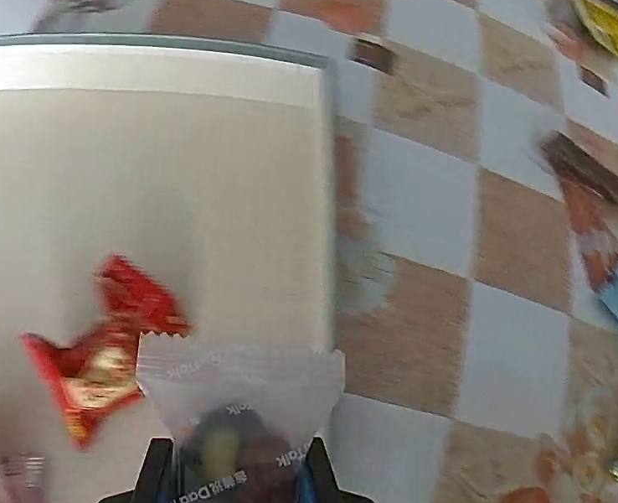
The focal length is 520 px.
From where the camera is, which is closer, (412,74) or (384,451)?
(384,451)

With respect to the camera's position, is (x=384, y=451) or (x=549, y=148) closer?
(x=384, y=451)

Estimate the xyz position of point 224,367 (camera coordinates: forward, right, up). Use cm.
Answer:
(12.0, -2.0, -2.8)

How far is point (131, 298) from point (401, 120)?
0.560ft

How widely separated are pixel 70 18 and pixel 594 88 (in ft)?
1.14

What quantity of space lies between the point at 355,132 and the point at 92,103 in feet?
0.43

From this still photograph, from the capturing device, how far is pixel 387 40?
0.29 metres

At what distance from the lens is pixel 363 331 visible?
22.3 centimetres

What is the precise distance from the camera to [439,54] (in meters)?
0.29

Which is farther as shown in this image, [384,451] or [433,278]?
[433,278]

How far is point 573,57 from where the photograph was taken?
331 millimetres

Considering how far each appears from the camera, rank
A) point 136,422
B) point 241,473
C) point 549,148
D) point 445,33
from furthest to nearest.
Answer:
point 445,33
point 549,148
point 136,422
point 241,473

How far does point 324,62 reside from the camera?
0.22m

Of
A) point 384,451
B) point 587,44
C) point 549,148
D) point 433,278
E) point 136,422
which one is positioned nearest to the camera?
point 136,422

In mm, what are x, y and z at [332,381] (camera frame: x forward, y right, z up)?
(123, 6, -31)

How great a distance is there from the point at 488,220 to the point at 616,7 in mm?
317

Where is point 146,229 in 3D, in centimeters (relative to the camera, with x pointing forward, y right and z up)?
(20.9, -6.8, 1.0)

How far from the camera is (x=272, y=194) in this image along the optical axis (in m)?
0.23

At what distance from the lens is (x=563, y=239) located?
26.6cm

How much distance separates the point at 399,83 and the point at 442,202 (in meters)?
0.07

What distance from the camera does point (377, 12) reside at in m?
0.30

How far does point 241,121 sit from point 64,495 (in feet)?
0.59

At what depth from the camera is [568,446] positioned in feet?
0.74
